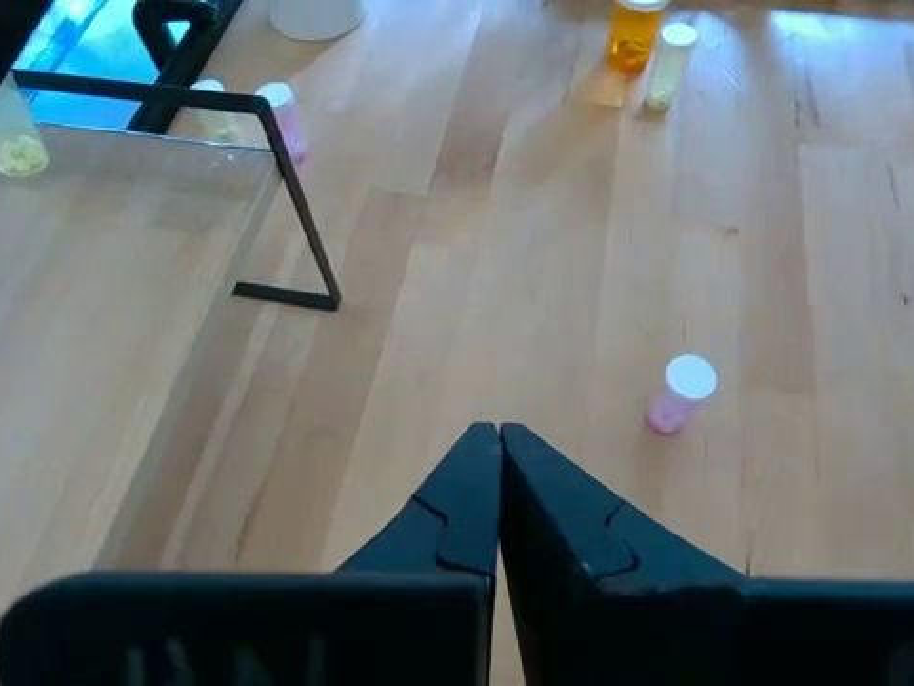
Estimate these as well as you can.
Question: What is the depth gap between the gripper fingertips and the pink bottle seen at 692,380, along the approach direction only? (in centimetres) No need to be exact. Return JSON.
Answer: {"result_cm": 21}

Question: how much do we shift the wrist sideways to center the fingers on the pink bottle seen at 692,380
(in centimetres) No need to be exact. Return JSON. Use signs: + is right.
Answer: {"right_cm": 12}

